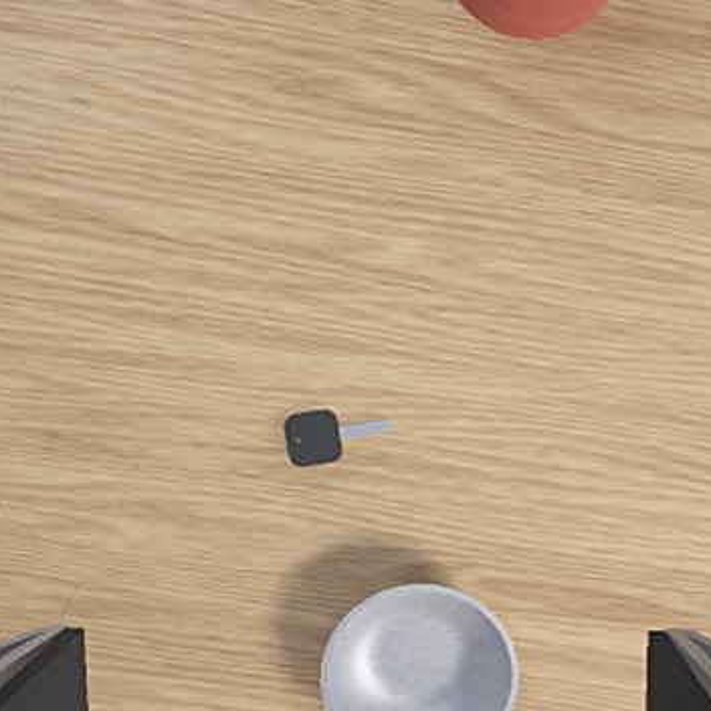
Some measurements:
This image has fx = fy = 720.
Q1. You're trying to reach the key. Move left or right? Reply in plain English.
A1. The answer is left.

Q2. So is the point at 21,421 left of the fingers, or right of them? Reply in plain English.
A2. Left, that's it.

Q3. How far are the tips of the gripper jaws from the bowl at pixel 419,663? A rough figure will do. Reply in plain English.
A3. 30 centimeters in a straight line.

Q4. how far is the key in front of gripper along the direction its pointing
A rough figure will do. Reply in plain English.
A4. Still 26 centimeters.

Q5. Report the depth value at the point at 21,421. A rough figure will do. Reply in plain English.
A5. Roughly 36 centimeters.

